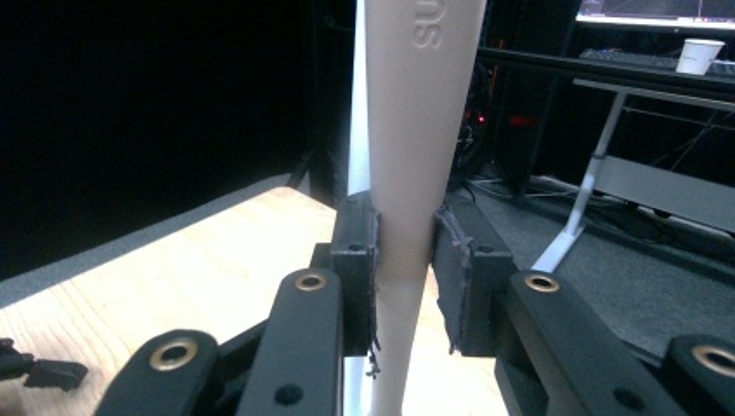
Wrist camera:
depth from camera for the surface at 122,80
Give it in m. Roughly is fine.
1.12 m from the camera.
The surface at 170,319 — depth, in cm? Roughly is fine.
Roughly 42 cm from the viewpoint.
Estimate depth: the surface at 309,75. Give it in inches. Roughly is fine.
The depth is 55 in.
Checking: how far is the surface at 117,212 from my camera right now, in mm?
It's 1259 mm away.
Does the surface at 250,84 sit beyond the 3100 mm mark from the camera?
nope
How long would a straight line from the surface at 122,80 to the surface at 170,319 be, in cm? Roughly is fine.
Estimated: 101 cm.
